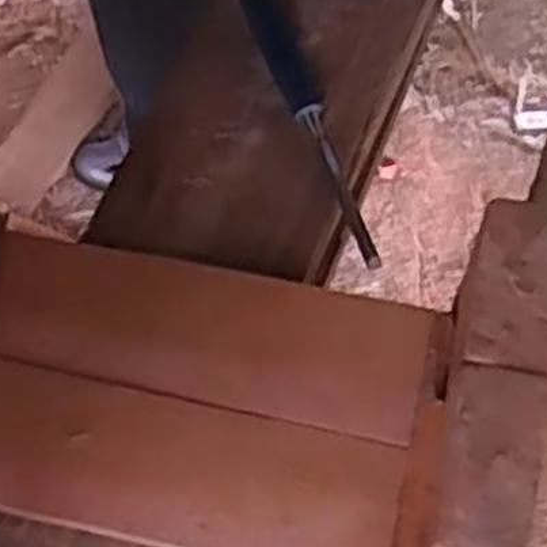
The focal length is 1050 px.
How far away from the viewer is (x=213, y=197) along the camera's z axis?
29.02 inches

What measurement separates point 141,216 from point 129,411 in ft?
0.472

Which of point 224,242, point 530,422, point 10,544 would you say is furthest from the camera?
point 224,242

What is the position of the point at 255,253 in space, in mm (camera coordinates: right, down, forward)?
(-12, -14, 732)

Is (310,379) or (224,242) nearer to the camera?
(310,379)

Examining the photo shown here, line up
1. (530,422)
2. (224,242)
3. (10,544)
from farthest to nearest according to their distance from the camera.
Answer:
(224,242) > (10,544) > (530,422)

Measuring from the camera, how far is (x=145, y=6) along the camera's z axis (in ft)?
4.112

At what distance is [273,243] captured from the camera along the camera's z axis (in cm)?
73.5

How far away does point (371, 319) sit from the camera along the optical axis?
676 millimetres

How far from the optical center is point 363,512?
2.030 ft

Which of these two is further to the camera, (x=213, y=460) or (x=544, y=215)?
(x=213, y=460)

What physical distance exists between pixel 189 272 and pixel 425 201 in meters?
0.839

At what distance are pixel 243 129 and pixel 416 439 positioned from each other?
25.7 cm

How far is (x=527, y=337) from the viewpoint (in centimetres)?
49.8

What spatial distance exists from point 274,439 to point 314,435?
25 millimetres

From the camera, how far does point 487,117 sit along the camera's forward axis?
170.2 cm

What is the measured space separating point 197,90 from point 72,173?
71.8cm

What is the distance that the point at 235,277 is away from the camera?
693 millimetres

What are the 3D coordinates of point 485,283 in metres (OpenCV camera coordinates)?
(0.102, 0.005, 0.515)

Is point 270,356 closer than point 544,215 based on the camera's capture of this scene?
No

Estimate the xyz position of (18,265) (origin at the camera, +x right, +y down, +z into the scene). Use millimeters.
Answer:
(-167, -5, 681)

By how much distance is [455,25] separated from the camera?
5.636ft

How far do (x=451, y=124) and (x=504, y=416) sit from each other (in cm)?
121.1
